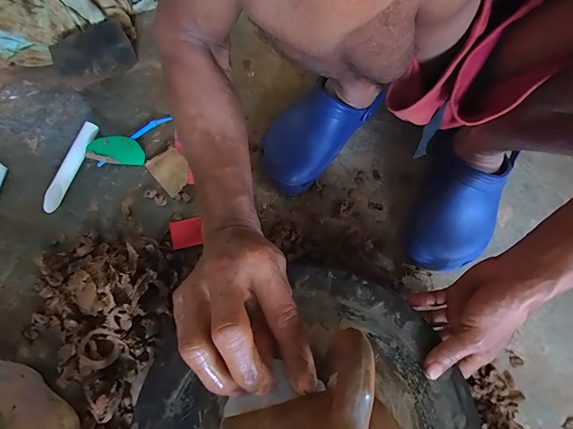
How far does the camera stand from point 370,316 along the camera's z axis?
36.1 cm

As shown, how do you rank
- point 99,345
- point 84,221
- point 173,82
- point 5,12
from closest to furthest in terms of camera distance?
1. point 173,82
2. point 99,345
3. point 84,221
4. point 5,12

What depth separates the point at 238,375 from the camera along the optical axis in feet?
0.652

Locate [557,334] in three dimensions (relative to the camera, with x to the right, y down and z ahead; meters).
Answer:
(0.372, 0.165, 0.461)

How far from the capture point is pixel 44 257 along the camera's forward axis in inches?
16.86

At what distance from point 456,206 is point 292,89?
326 mm

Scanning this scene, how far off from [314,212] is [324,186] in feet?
0.153

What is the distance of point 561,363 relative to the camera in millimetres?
449

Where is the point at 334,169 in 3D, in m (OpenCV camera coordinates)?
(0.076, -0.072, 0.525)

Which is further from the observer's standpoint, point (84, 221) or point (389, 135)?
point (389, 135)

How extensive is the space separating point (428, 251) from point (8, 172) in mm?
626

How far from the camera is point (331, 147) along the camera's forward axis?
481 millimetres

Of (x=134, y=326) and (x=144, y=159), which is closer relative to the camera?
(x=134, y=326)

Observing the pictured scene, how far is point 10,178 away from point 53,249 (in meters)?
0.147

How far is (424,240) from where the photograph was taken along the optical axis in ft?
1.491

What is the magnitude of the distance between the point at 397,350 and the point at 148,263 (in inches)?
12.75

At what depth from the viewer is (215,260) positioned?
0.775 ft

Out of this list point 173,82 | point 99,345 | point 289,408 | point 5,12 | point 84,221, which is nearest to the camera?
point 289,408

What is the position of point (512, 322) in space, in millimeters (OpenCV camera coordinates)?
(215, 104, 319)

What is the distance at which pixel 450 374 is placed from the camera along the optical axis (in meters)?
0.350

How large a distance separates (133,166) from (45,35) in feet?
0.874

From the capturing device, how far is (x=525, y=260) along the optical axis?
32.8 cm

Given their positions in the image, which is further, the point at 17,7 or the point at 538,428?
the point at 17,7
